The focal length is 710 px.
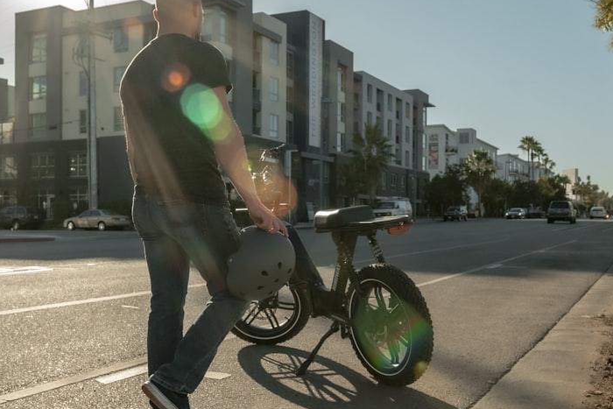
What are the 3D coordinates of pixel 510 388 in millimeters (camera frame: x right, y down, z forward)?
(1228, 1106, 4299)

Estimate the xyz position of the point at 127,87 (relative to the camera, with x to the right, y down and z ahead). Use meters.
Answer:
(-0.79, -0.52, 3.10)

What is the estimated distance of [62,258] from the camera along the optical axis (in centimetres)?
1347

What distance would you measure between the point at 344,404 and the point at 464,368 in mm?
1293

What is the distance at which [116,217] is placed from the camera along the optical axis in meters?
36.1

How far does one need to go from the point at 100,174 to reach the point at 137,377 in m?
44.5

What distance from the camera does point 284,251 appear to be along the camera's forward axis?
10.2 ft

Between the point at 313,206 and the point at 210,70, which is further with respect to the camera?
the point at 313,206

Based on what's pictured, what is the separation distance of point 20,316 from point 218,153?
13.4 feet

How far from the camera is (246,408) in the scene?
3696mm

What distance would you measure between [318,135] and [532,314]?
172 feet

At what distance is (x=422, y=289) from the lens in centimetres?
903

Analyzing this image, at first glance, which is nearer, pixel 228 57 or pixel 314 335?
pixel 314 335

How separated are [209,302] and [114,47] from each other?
155ft

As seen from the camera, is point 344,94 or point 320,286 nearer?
point 320,286

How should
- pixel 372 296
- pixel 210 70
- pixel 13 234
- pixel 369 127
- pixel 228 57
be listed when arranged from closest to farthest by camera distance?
pixel 210 70, pixel 372 296, pixel 13 234, pixel 228 57, pixel 369 127

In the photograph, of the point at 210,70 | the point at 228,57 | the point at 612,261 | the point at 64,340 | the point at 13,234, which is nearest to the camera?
the point at 210,70

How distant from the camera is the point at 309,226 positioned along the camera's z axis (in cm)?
4193

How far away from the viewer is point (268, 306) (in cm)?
514

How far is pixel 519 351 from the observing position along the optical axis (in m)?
5.44

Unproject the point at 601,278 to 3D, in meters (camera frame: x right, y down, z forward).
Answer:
(4.60, 1.15, 11.24)

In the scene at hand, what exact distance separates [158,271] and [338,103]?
63468mm

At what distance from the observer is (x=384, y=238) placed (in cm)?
2227
